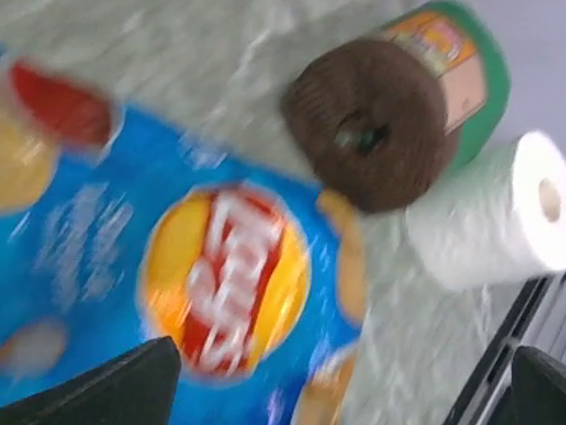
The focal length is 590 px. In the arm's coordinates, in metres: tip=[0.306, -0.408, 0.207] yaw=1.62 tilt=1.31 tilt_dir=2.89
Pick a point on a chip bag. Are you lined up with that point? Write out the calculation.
Chip bag: pixel (109, 268)
Where the gripper would land, going straight down: (54, 401)
Error right in the picture ~ 0.000 m
Error up in the picture ~ 0.056 m
Picture right, in the arm's axes = (cos(yaw), sin(yaw)) = (cos(1.62), sin(1.62)) = (-0.049, 0.999)
Picture up, in the arm's axes = (-sin(yaw), cos(yaw)) = (-0.999, -0.049)
Move = error right * picture right + error up * picture up = 0.000 * (-0.049, 0.999) + 0.056 * (-0.999, -0.049) = (-0.056, -0.003) m
Target = tip + move = (0.306, -0.408) + (-0.056, -0.003) = (0.250, -0.411) m
Length of the move = sqrt((-0.056)**2 + (-0.003)**2) = 0.056 m
Lined up (within 0.02 m)? 0.056 >= 0.02, so no
